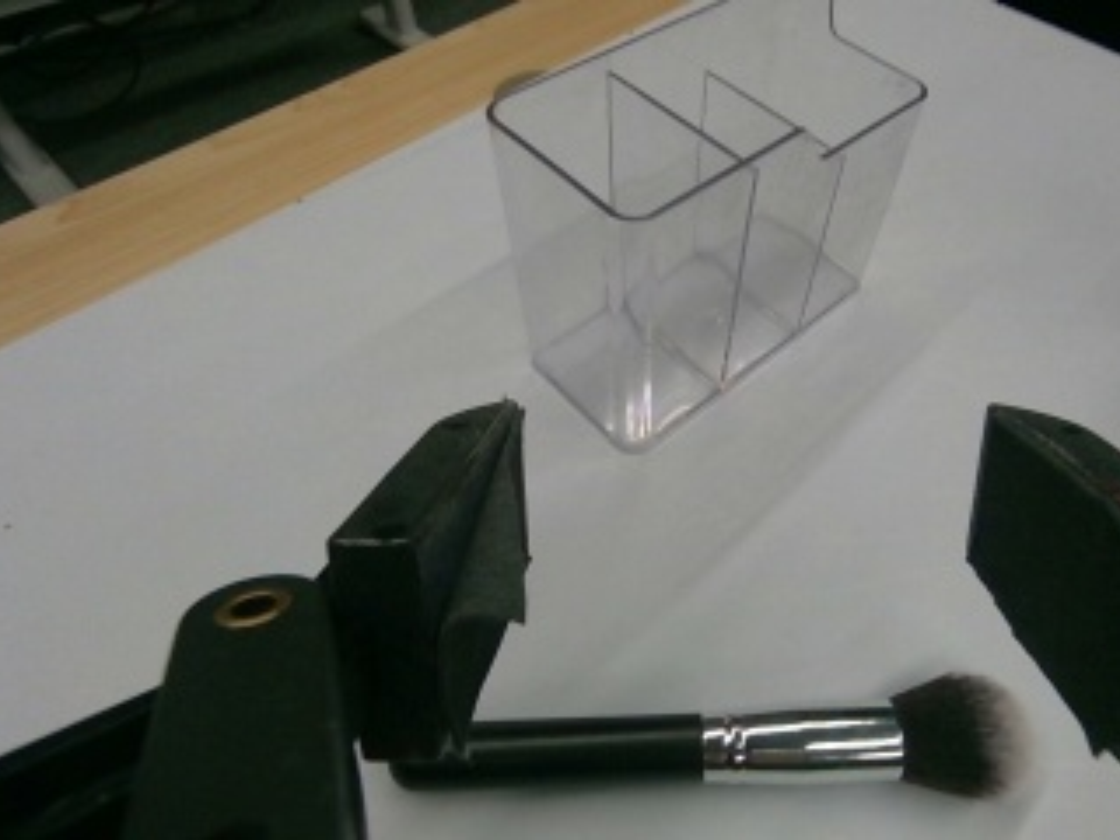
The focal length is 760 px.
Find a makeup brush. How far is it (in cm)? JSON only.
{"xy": [936, 743], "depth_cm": 19.1}
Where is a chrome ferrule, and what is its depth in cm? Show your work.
Location: (827, 743)
Endpoints: (704, 748), (900, 743)
Size in pixels = √((900 - 704)² + (748 - 743)²) = 196 px
Actual size ≈ 5.0 cm
Distance = focal length × actual size / size in pixels = 760 × 5.0 / 196 = 19.4 cm
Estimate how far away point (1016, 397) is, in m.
0.28
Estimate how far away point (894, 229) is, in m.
0.33
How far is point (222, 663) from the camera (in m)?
0.06
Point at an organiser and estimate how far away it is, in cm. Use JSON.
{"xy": [698, 152], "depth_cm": 21.1}
